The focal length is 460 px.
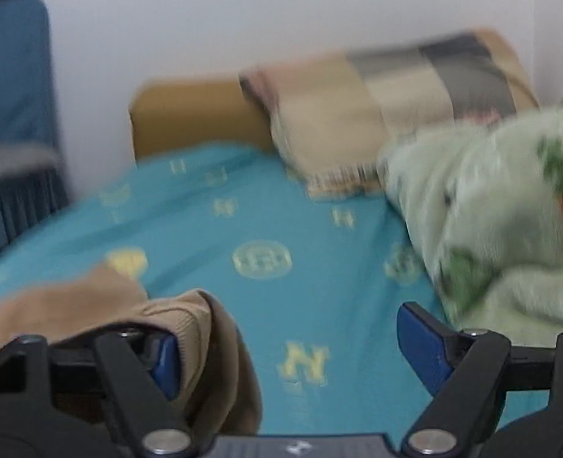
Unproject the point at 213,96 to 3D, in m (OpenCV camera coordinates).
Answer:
(-0.174, -0.332, 1.104)

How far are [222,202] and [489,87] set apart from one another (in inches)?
25.77

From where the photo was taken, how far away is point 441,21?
107.6cm

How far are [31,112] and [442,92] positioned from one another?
1179 millimetres

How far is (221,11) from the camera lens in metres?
1.129

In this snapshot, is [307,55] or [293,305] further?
[307,55]

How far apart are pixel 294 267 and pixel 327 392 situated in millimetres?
228

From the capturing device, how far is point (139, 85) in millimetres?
1225

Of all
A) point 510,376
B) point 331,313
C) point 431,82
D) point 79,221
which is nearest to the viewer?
point 510,376

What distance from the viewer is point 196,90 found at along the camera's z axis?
112.5cm

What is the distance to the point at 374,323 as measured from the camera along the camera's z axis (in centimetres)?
46.9

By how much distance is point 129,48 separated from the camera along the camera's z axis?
1.189m

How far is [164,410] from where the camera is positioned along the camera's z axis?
0.067 meters

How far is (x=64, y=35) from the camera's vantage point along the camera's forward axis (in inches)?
47.14

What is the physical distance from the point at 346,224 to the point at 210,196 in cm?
25.7

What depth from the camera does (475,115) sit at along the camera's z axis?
91.5 centimetres

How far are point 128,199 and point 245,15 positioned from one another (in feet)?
2.101

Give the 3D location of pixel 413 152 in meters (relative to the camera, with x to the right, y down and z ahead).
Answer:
(0.193, -0.111, 0.641)

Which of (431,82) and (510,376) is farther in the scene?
(431,82)

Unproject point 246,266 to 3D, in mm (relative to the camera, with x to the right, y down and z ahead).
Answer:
(-44, 47, 578)

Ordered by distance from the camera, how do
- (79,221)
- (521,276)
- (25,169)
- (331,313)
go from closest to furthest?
(521,276), (331,313), (79,221), (25,169)

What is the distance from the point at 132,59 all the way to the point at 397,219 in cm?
91.0

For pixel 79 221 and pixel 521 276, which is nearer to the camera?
pixel 521 276
